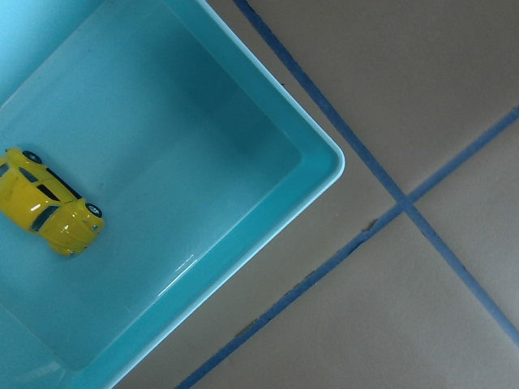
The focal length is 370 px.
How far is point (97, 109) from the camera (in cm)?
33.1
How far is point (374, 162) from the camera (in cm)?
34.7
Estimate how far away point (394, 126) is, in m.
0.344
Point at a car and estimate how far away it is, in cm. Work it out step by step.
Location: (38, 200)
Opposite edges: (22, 228), (63, 180)
Size in the image = sqrt((63 - 22)^2 + (228 - 180)^2) = 63 px
Physical size: about 5.1 cm
Depth = focal length * physical size / size in the image = 370 * 5.1 / 63 = 30.0 cm
